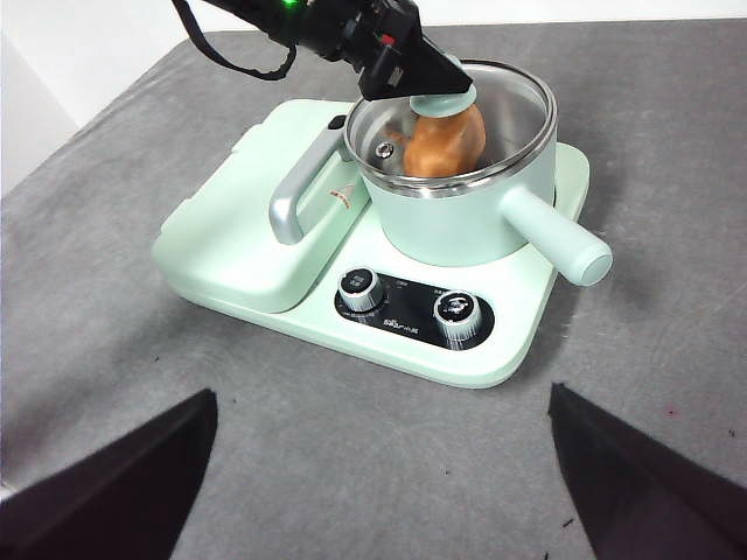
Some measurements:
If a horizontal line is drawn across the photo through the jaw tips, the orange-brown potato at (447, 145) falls above it.
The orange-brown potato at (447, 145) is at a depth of 16.2 inches.
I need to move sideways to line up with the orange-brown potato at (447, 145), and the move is 2.0 inches right.
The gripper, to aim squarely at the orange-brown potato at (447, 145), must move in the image up.
